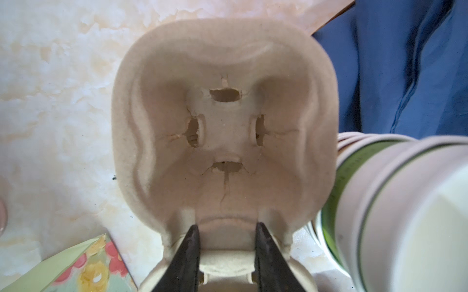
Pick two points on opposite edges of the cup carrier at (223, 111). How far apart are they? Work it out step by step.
True size: about 12.5 cm
Edges: (209, 18), (248, 273)
Size in pixels = sqrt((248 - 209)^2 + (273 - 18)^2) = 258 px
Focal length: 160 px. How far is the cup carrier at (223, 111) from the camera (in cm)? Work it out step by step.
Distance = focal length * true size / size in pixels = 160 * 12.5 / 258 = 7.8 cm
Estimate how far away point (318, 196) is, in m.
0.082
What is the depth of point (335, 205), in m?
0.085
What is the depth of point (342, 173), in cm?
8.8
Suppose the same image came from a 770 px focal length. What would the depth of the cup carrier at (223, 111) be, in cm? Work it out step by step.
Distance = focal length * true size / size in pixels = 770 * 12.5 / 258 = 37.3 cm
